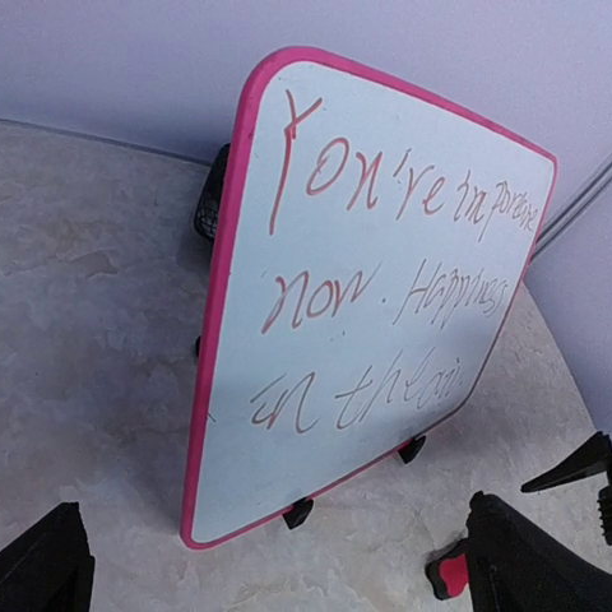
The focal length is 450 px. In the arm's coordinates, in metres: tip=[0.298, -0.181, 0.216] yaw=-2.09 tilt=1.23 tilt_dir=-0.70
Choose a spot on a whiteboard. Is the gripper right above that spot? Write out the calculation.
Whiteboard: at (381, 211)
Where the gripper would land: (125, 589)
Error right in the picture ≈ 0.057 m
Error up in the picture ≈ 0.148 m
Picture right, in the arm's axes = (cos(yaw), sin(yaw)) = (cos(-2.09), sin(-2.09)) = (-0.496, -0.868)
Picture up, in the arm's axes = (-sin(yaw), cos(yaw)) = (0.868, -0.496)
Move = error right · picture right + error up · picture up = 0.057 · (-0.496, -0.868) + 0.148 · (0.868, -0.496) = (0.100, -0.123) m
New position = tip + move = (0.298, -0.181) + (0.100, -0.123) = (0.398, -0.304) m
Distance to move = √(0.100² + (-0.123)²) = 0.159 m
Lined up (within 0.02 m)? 0.159 ≥ 0.02, so no
